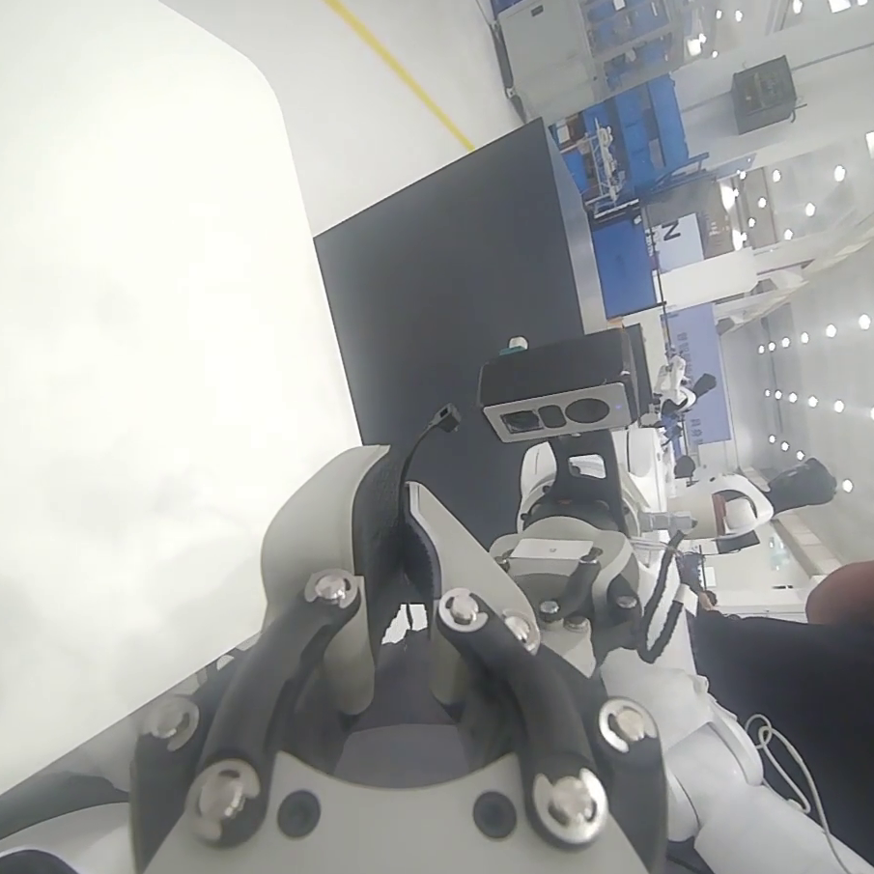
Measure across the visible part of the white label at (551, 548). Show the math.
Physical span ≈ 3.8 cm
Opposite edges: (516, 548), (590, 550)
Apparent span = √((590 - 516)² + (550 - 548)²) = 74 px
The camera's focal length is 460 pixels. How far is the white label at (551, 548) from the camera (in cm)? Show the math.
Depth = focal length · physical span / apparent span = 460 · 3.8 / 74 = 23.6 cm
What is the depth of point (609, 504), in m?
0.27
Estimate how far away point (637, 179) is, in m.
4.93
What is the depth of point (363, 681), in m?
0.10
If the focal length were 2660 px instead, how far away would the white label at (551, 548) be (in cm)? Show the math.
Depth = focal length · physical span / apparent span = 2660 · 3.8 / 74 = 136.6 cm
